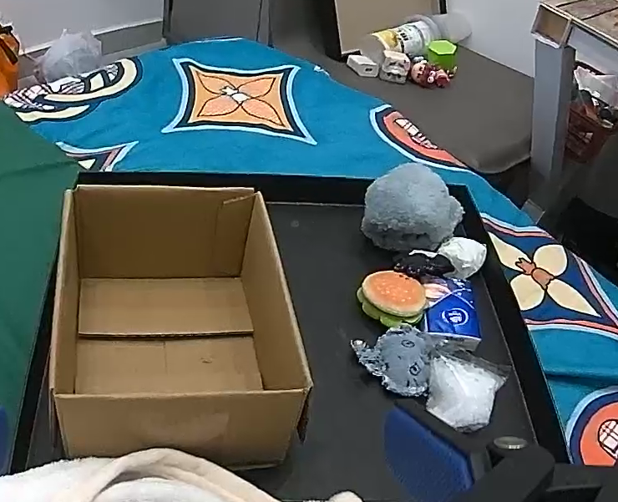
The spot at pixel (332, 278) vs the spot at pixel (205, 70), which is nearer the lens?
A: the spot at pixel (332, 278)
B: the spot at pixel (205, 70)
A
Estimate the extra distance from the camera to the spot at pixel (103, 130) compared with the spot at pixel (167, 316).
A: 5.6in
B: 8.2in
B
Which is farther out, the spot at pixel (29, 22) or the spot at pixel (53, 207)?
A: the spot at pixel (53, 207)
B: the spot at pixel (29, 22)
B
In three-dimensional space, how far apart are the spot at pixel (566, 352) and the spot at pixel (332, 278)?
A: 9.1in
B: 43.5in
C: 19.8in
A
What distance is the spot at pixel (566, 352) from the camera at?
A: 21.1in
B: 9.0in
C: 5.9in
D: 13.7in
A
